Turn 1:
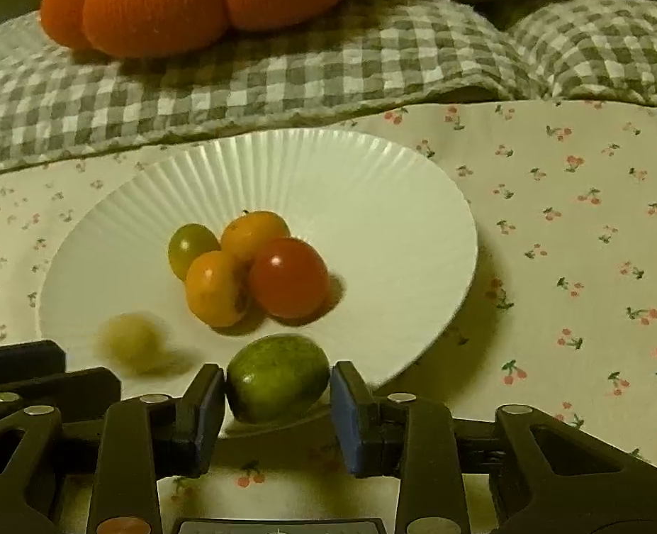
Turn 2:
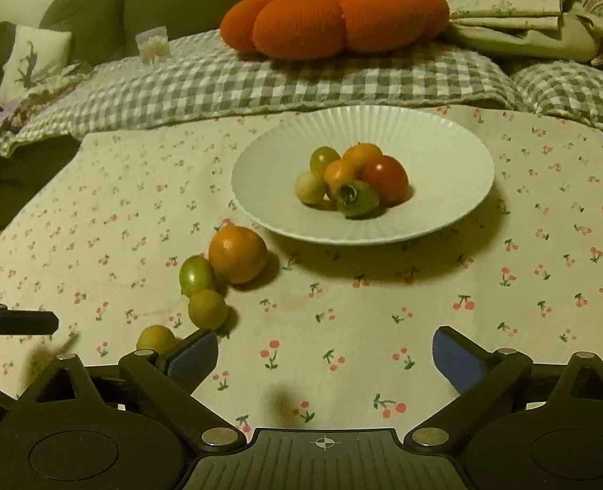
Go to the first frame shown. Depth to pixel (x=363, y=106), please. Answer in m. Estimated at 0.373 metres.
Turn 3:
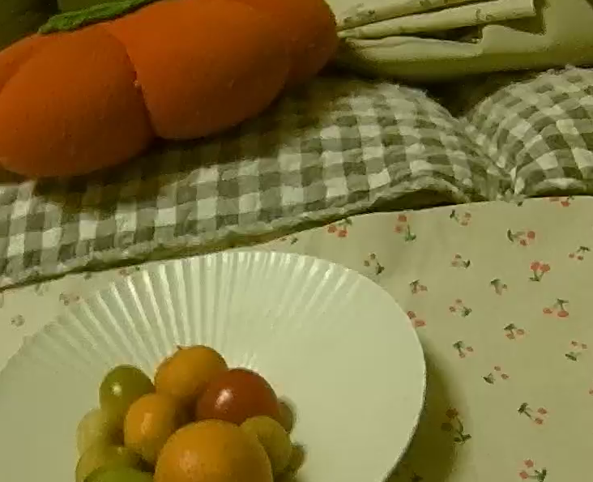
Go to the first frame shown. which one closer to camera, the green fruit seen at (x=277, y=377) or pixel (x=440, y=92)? The green fruit seen at (x=277, y=377).
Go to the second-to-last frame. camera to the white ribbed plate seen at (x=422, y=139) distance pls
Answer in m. The depth is 0.312 metres.
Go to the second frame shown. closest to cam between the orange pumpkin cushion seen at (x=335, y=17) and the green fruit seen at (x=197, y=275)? The green fruit, it seems.
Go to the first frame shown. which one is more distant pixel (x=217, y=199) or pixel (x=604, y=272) Pixel (x=217, y=199).
